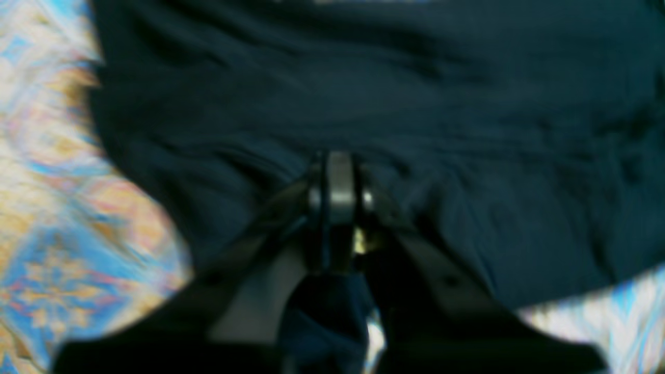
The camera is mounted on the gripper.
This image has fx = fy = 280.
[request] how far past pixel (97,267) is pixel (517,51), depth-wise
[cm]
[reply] 3.0cm
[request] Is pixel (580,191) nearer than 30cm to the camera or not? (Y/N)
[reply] Y
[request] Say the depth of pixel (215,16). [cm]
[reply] 21.0cm
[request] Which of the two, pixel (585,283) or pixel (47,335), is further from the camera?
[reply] pixel (585,283)
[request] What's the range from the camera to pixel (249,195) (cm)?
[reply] 20.0cm
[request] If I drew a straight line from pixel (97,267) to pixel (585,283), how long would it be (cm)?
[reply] 36.0cm
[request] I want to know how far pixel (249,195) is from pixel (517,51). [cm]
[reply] 23.6cm
